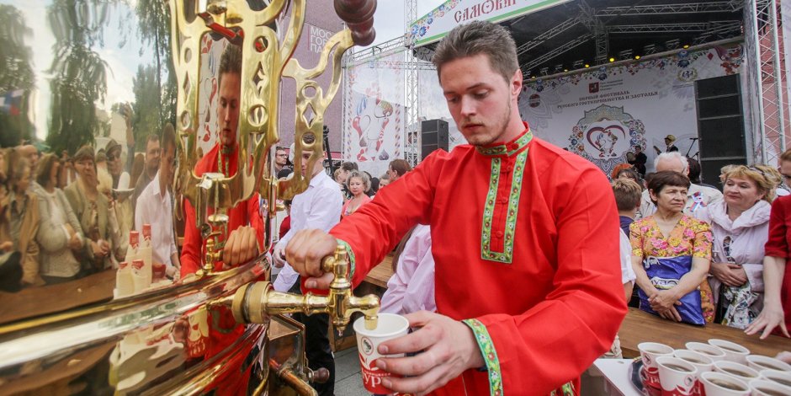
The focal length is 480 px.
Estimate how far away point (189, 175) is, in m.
0.524
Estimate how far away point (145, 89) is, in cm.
48.2
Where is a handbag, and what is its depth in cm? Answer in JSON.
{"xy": [669, 280], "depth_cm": 189.2}
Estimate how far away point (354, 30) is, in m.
0.695
